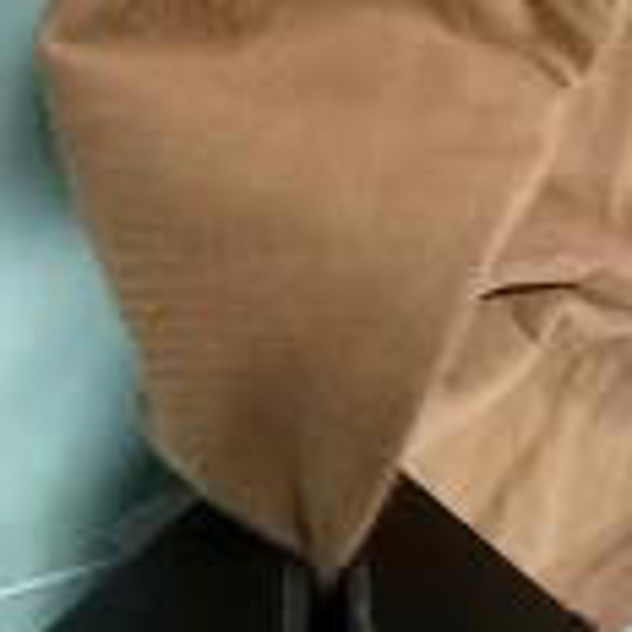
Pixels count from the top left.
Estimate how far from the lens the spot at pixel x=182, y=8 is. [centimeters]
approximately 16.6 centimeters

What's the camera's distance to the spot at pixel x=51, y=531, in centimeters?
approximately 20.5 centimeters

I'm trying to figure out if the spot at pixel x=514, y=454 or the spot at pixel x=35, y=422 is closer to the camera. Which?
the spot at pixel x=35, y=422

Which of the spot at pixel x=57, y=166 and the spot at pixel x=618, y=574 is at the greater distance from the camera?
the spot at pixel x=618, y=574

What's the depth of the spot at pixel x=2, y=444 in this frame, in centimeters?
approximately 19.1 centimeters

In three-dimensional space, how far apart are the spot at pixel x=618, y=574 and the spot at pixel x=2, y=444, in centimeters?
approximately 19.1 centimeters

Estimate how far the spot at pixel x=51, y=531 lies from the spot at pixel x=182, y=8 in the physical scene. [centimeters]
approximately 8.6 centimeters

